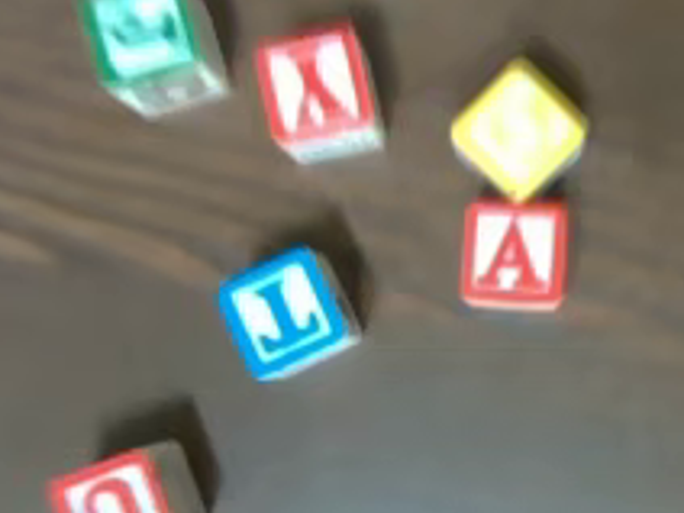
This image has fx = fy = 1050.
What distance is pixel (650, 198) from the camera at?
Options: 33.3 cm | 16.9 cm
33.3 cm
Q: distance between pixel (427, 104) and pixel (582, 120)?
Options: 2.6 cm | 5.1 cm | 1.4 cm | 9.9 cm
5.1 cm
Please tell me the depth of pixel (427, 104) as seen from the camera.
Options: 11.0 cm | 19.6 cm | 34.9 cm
34.9 cm
